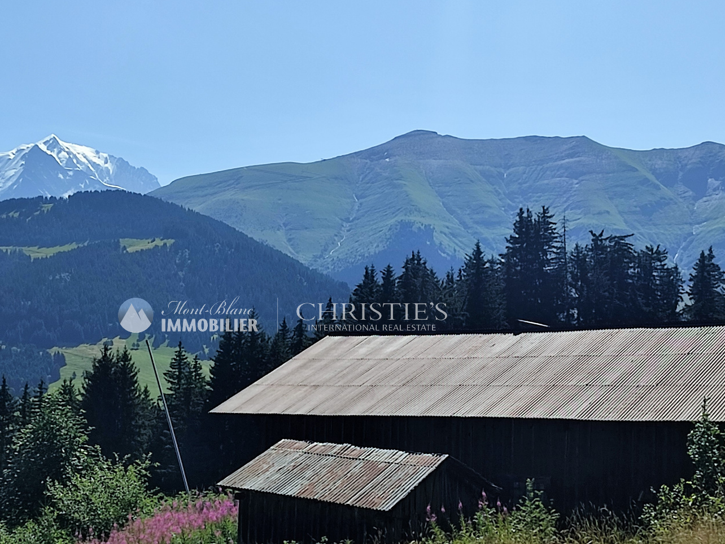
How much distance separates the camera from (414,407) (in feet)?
80.2

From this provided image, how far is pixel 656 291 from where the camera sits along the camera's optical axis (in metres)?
78.8

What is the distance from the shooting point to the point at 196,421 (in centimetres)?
6633

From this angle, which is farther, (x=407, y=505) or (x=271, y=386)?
(x=271, y=386)

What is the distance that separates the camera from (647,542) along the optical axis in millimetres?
13038

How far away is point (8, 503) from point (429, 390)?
3753cm

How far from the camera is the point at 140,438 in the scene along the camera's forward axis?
67.2 metres

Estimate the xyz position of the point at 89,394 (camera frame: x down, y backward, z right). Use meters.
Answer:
(10.14, -67.68, -22.55)

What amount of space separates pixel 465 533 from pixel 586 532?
7.23ft

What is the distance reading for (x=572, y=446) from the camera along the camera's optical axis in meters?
21.5

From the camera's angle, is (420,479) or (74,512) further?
(74,512)

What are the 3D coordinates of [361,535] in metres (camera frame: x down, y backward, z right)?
(5.33, -16.92, -0.02)

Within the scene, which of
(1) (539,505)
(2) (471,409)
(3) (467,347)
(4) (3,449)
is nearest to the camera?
(1) (539,505)

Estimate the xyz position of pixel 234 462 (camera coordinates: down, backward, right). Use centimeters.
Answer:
(1439, -6231, -965)

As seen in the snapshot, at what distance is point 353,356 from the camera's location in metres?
31.0

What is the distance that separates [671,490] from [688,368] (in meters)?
5.31

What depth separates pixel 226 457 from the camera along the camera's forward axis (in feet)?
208

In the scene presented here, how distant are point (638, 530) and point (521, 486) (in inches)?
314

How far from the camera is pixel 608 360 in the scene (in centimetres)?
2432

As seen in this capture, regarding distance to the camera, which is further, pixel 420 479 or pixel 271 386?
pixel 271 386

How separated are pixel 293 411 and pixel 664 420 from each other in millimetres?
11338

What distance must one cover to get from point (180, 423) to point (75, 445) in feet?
61.0

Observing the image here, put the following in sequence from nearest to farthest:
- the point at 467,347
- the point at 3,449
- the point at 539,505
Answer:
1. the point at 539,505
2. the point at 467,347
3. the point at 3,449
